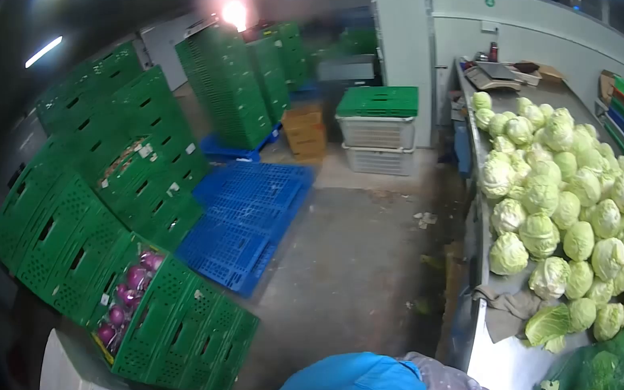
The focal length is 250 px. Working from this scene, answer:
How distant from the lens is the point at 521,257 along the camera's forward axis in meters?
0.459

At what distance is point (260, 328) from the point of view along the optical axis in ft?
4.568

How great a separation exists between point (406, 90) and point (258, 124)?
160.7cm

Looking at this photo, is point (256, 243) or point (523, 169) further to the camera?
point (256, 243)

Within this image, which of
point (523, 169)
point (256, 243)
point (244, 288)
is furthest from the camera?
point (256, 243)

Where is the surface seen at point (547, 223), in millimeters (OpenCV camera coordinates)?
(592, 82, 407)

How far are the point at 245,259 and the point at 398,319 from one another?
3.627 feet

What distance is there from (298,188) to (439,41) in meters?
1.925

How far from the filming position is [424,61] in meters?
1.553

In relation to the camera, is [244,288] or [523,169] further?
[244,288]

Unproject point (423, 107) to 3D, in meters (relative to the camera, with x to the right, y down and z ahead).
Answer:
(0.893, -0.708, 1.762)

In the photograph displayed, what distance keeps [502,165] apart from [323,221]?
1395 millimetres

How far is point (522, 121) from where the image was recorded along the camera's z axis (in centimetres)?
66.2

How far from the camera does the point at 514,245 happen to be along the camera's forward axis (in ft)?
1.563

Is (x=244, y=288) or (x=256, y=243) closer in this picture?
(x=244, y=288)

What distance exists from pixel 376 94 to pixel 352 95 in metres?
0.202

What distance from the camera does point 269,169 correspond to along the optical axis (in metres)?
2.371

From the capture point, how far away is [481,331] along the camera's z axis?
0.431 meters

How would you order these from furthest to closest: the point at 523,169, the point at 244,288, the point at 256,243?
the point at 256,243 > the point at 244,288 > the point at 523,169

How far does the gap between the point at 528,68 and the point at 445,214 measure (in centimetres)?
144.8

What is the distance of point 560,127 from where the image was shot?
0.465 metres

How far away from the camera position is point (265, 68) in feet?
8.144

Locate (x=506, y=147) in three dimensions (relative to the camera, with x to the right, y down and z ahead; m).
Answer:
(0.793, -0.188, 0.764)
